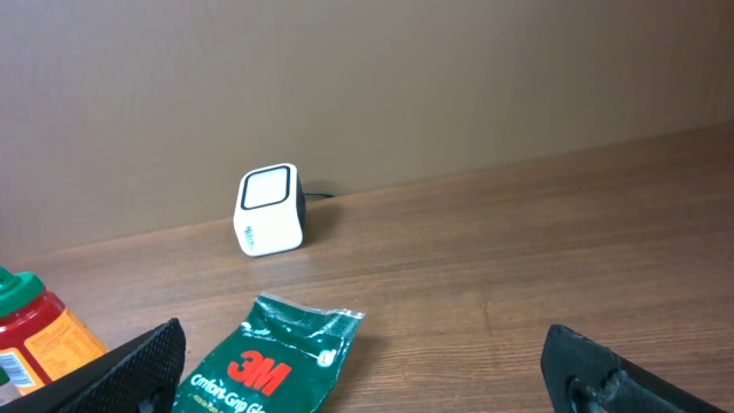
Operator: If this photo were rotated 90 degrees clockwise, would the barcode located at column 18, row 373 be below or above the teal packet located at column 268, row 372?
Robot: Above
Operator: Once the image is turned upside down by a half-turn rotation, is the barcode located at column 18, row 373 on the left or right of the teal packet located at column 268, row 372?
Robot: Right
